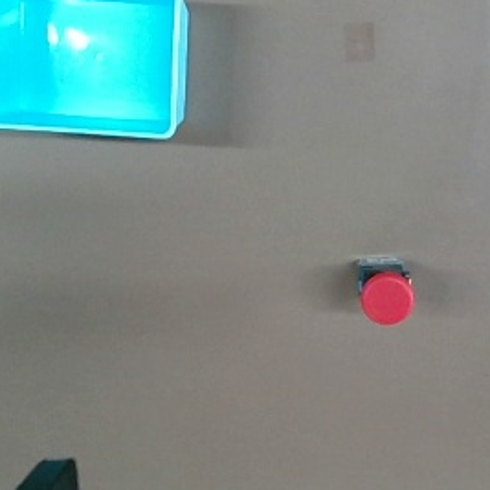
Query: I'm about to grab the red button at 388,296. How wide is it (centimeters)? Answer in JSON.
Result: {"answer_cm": 3.9}
